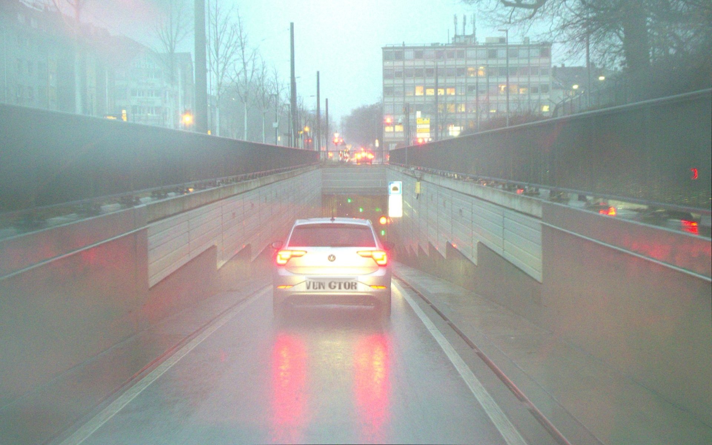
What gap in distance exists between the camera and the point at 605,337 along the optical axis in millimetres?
12290

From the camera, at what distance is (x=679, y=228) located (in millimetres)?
10358

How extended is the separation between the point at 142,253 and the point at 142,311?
2.37 feet

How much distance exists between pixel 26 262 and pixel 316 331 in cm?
786

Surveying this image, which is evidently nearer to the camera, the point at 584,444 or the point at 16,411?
the point at 584,444

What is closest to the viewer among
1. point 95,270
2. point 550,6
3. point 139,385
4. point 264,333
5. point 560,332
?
point 139,385

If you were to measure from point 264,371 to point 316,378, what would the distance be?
0.69m

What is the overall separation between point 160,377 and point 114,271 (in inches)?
86.3

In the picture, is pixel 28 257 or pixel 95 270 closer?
pixel 28 257

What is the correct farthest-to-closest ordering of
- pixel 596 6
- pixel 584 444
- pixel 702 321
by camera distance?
pixel 596 6 > pixel 702 321 > pixel 584 444

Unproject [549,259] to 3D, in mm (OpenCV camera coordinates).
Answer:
(2472, 516, 16068)

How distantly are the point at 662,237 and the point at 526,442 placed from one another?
263 cm

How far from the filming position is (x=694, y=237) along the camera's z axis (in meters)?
9.14

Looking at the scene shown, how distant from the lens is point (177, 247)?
17319mm

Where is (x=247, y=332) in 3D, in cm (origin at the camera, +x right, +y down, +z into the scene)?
(-144, 154, 1724)

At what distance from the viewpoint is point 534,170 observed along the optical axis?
18.9m

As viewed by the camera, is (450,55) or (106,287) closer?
(106,287)

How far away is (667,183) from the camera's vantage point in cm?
1074

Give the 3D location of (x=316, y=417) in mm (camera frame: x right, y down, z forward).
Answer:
(-502, 2639, 16958)

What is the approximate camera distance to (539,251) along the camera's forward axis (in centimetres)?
1689

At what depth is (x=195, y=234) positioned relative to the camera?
1915 centimetres

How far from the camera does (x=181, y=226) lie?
18.0m

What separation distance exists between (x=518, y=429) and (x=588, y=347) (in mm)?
4721
